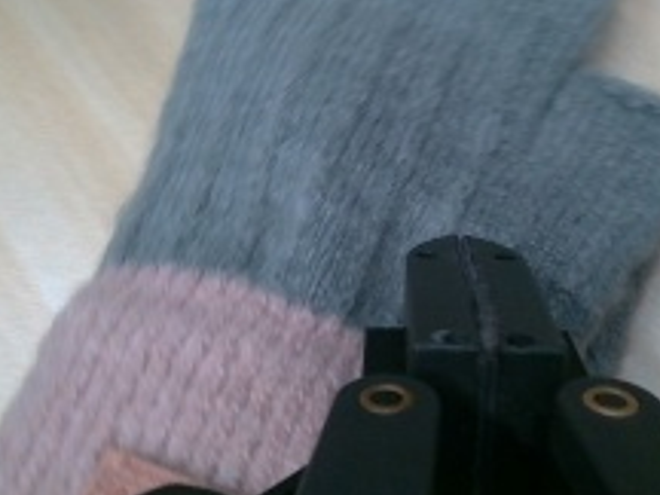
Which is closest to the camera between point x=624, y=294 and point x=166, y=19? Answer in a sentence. Comparing point x=624, y=294 and point x=166, y=19, the smaller distance from the camera belongs to point x=624, y=294.
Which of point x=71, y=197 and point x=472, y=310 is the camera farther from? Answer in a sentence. Comparing point x=472, y=310 and point x=71, y=197, the more distant object is point x=71, y=197.
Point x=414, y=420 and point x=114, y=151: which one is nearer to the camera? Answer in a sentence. Out of point x=414, y=420 and point x=114, y=151, closest to the camera is point x=414, y=420.
